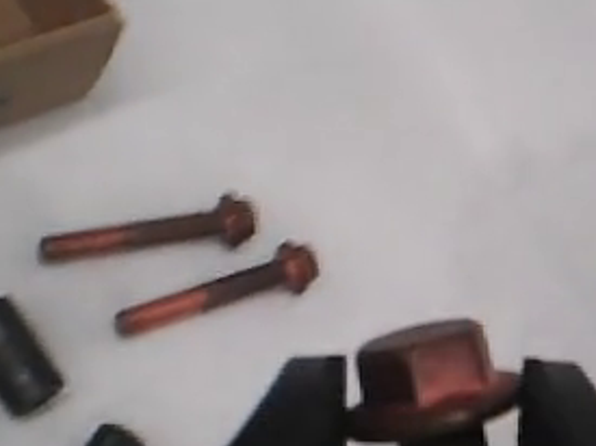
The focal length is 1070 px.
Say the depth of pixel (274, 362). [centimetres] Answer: Roughly 38.0 centimetres.
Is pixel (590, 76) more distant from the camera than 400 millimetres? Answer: yes
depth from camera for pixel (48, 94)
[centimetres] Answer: I'd estimate 36.6 centimetres.
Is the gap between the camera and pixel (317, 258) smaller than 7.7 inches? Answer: no
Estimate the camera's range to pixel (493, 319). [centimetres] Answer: Looks like 42.5 centimetres.
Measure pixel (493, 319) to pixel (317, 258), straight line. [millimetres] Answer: Just about 83 millimetres.
